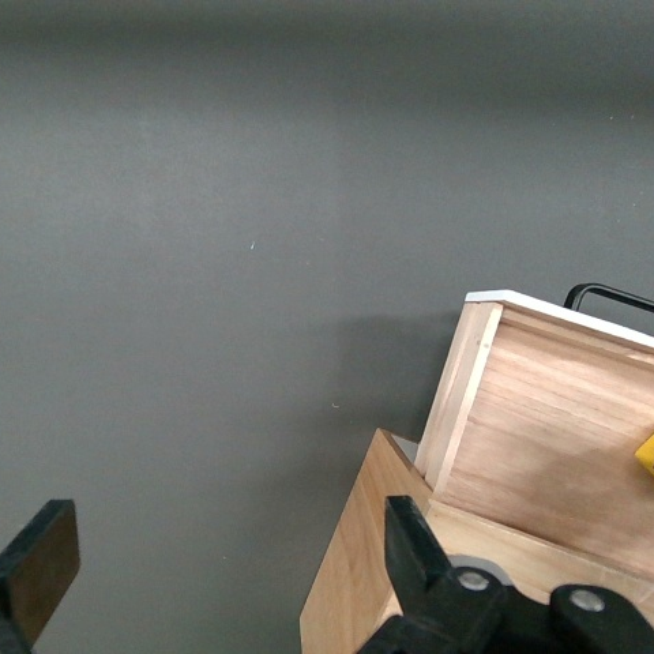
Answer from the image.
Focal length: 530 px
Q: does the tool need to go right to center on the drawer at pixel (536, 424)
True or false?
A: True.
